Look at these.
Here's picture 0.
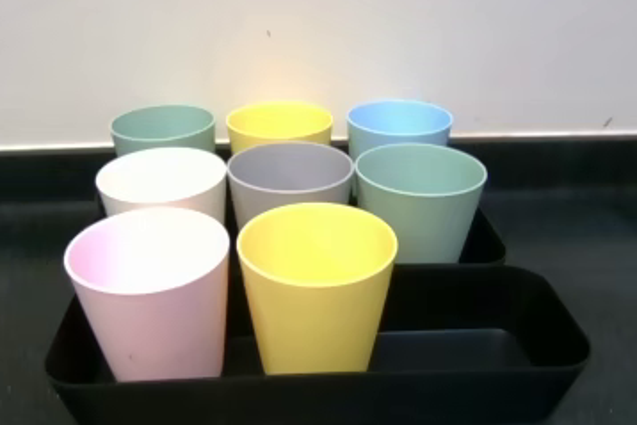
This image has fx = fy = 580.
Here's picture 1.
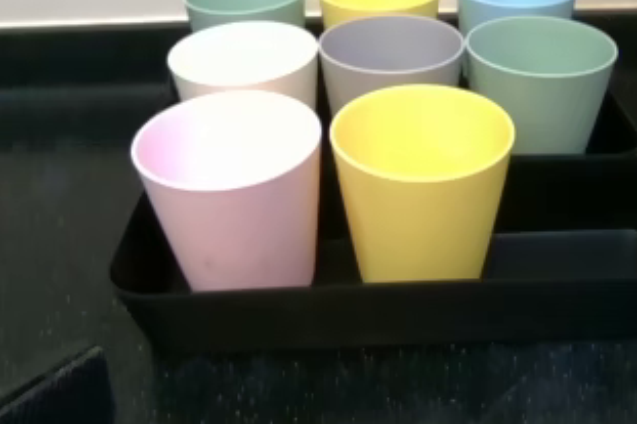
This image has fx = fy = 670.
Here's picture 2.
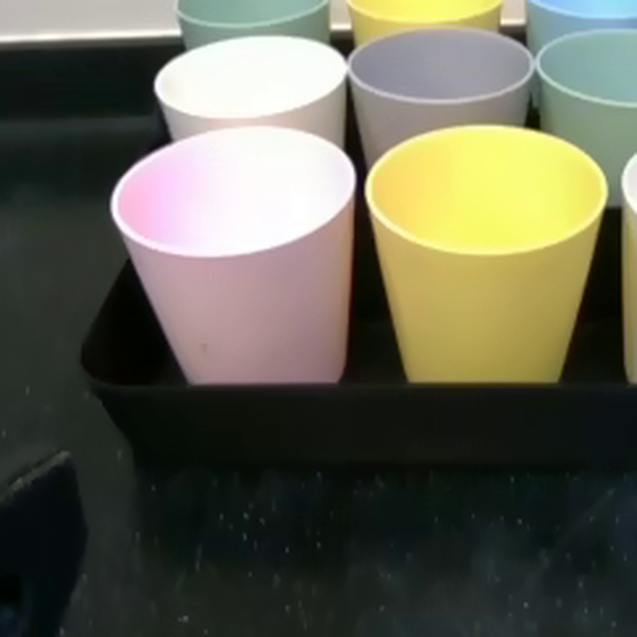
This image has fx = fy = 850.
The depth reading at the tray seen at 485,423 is 27.6 cm.
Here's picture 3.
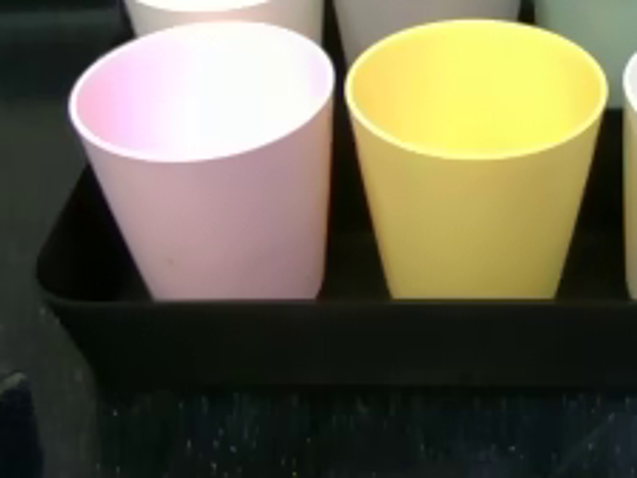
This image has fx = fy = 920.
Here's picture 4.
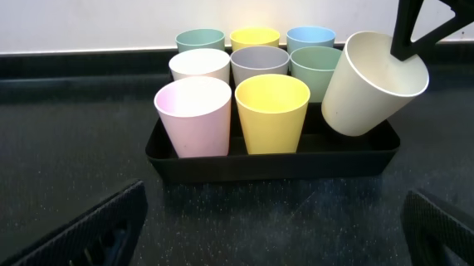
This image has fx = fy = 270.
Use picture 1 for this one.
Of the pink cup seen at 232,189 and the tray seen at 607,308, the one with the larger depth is the tray.
